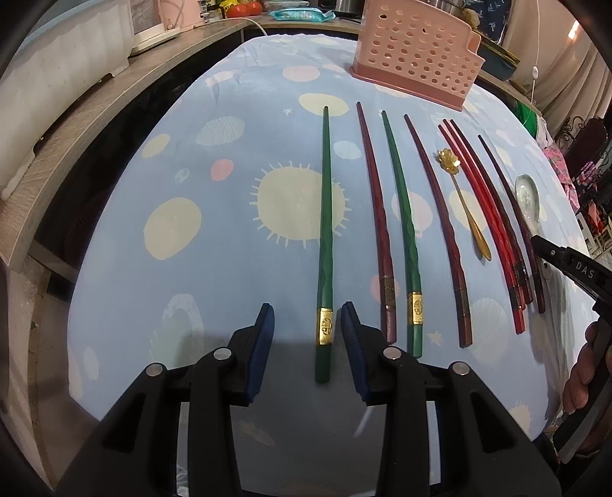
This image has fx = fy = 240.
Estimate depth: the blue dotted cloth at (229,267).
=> 133 millimetres
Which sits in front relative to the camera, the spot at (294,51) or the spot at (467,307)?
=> the spot at (467,307)
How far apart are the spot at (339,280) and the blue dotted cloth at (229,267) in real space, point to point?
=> 65 millimetres
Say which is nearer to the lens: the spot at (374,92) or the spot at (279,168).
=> the spot at (279,168)
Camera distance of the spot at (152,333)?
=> 111 millimetres
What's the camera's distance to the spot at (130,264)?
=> 129 millimetres
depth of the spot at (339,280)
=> 135 millimetres
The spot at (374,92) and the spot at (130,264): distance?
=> 314 millimetres
